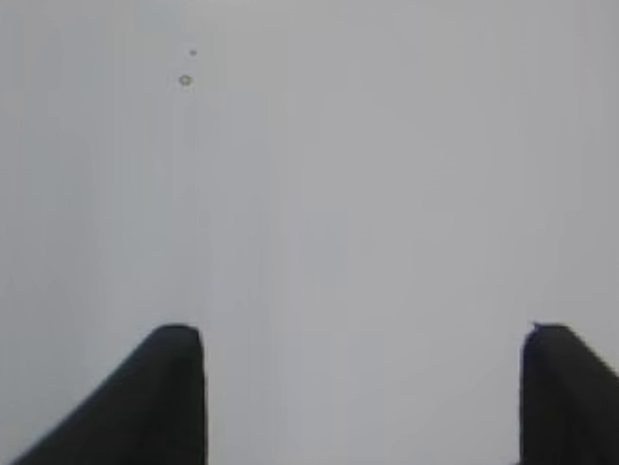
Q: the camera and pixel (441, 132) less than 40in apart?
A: Yes.
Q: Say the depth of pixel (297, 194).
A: Roughly 17.6in.
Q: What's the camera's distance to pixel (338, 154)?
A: Roughly 18.1in.
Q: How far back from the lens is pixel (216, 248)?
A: Roughly 17.0in.
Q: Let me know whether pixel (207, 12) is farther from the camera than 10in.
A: Yes.
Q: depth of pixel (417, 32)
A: Roughly 19.5in.
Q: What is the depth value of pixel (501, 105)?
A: Roughly 18.9in.
